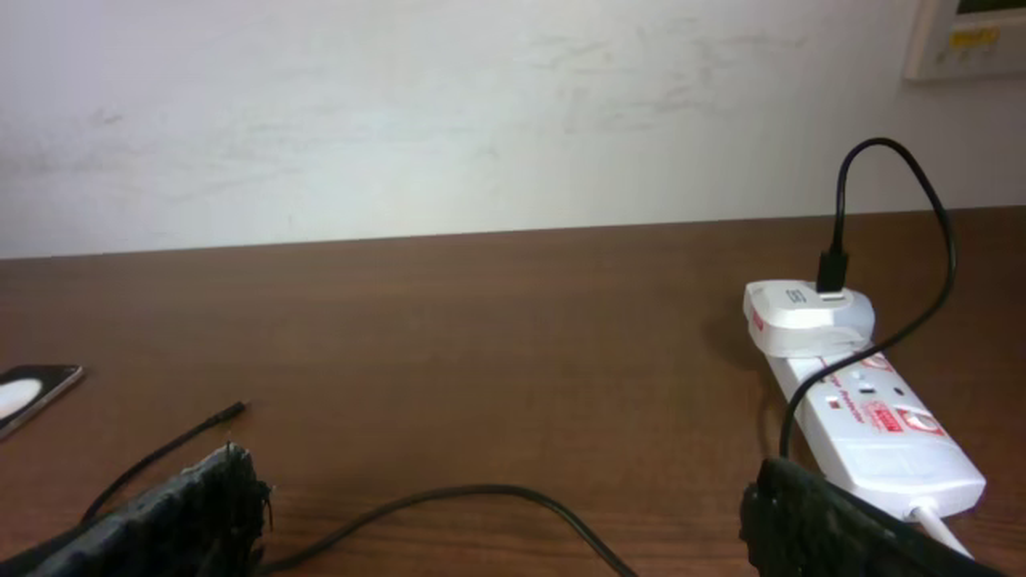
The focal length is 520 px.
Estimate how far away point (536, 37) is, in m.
0.53
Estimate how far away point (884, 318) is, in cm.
40.9
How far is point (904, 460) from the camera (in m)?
0.26
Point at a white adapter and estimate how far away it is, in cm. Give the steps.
Position in the image: (807, 322)
Edge pixels: (809, 282), (809, 356)
Size in pixels = 356 - 282 = 74 px
Real size ≈ 5.0 cm
Depth = focal length * real size / size in pixels = 520 * 5.0 / 74 = 35.1 cm
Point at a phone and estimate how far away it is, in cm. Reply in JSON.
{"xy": [34, 383], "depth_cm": 43.6}
